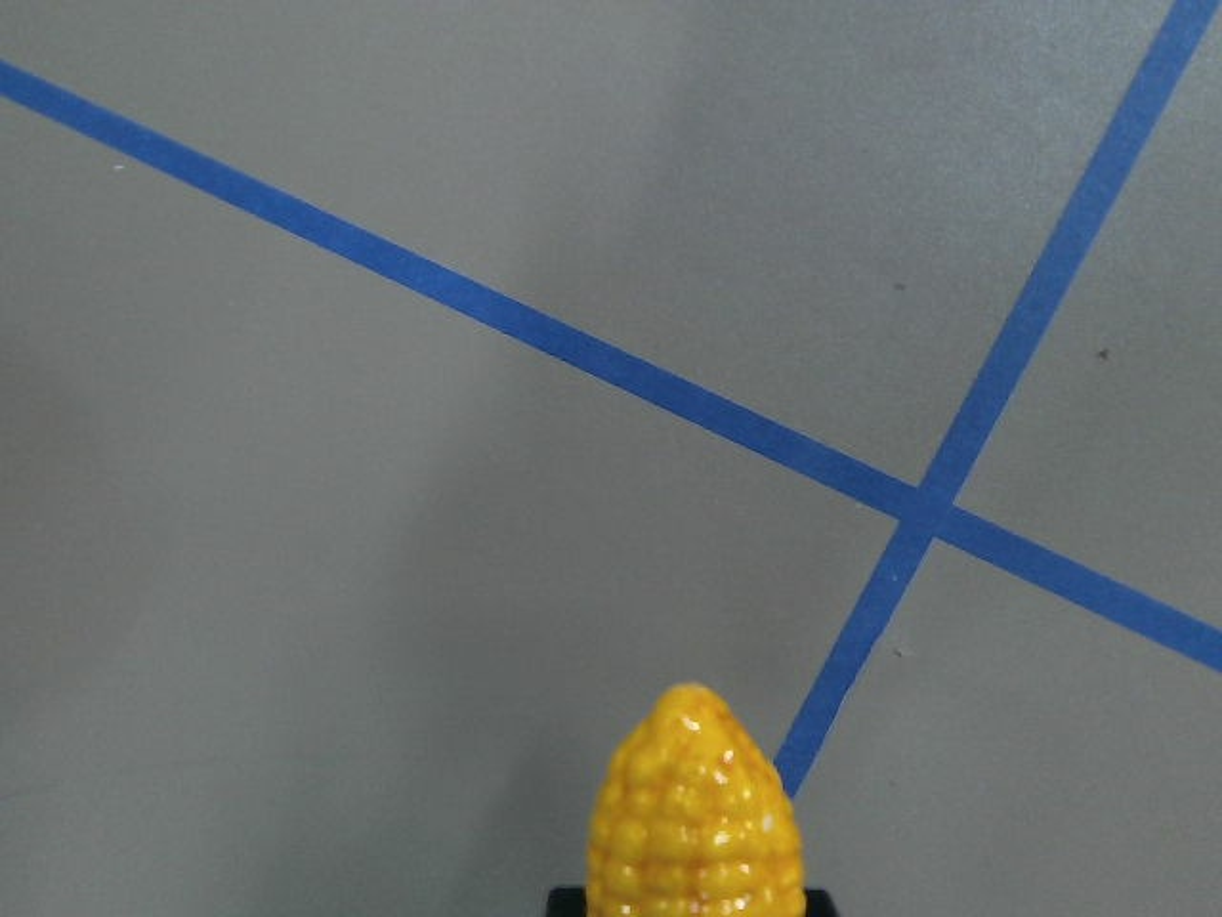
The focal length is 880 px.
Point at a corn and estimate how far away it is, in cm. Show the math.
Location: (694, 830)
Edge pixels: (598, 800), (787, 800)
Apparent size = 787 − 598 = 189 px
True size ≈ 3.3 cm
Distance = focal length × true size / apparent size = 880 × 3.3 / 189 = 15.4 cm
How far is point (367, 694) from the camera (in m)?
0.272
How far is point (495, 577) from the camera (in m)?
0.262
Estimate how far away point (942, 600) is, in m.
0.242
